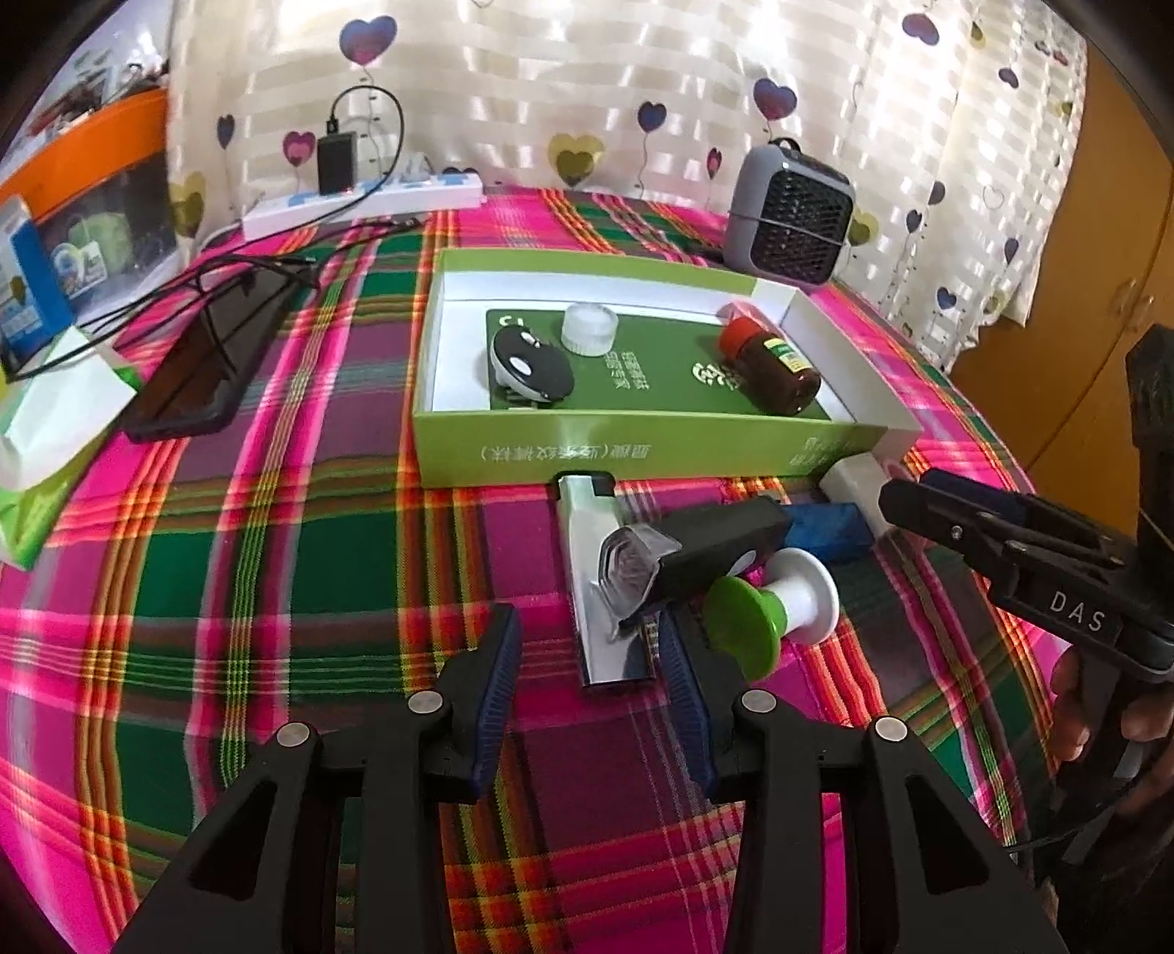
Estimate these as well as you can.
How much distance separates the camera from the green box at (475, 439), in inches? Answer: 5.5
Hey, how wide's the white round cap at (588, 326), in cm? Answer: 2.7
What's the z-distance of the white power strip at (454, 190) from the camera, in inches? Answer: 13.9
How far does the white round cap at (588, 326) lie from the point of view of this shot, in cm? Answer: 20.9
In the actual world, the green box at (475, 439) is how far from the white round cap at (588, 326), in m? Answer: 0.102
